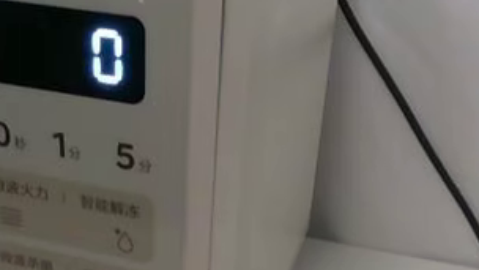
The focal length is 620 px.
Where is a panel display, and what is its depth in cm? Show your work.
Pixel: (89, 54)
Endpoints: (51, 90), (62, 8)
Size in pixels = √((62 - 51)² + (90 - 8)²) = 83 px
Physical size ≈ 2.4 cm
Distance from the camera = focal length × physical size / size in pixels = 620 × 2.4 / 83 = 17.9 cm
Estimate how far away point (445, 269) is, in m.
0.495
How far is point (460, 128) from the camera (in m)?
0.454
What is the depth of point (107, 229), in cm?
18.9
